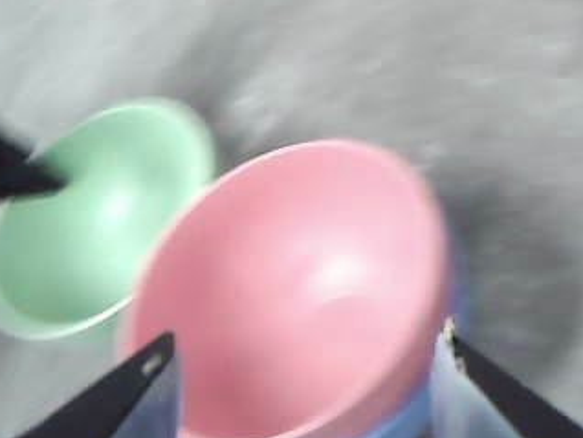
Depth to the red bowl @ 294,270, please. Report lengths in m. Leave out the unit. 0.421
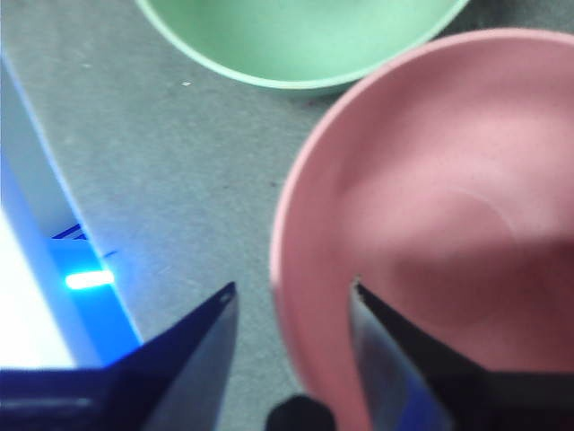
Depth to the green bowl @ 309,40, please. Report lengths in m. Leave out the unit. 0.209
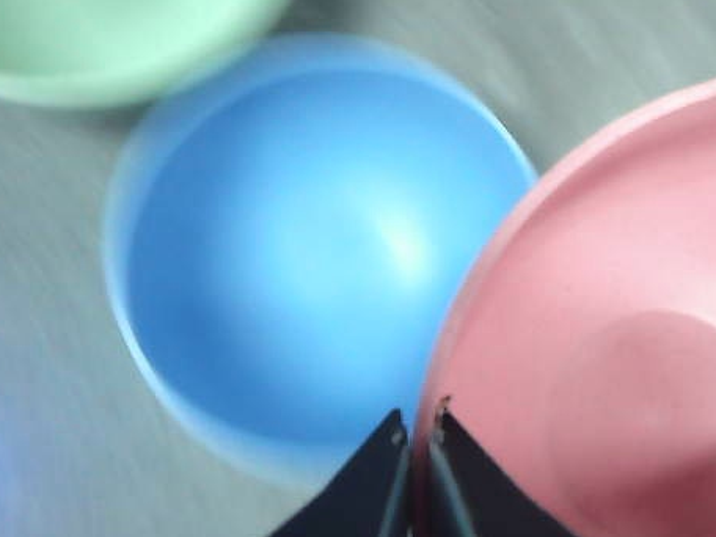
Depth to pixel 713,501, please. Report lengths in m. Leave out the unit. 0.164
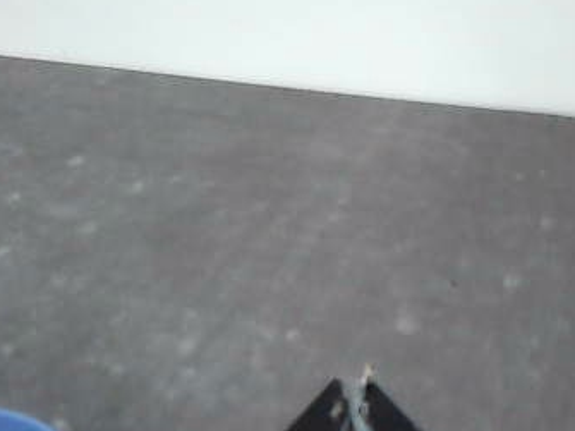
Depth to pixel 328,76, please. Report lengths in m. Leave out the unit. 0.829
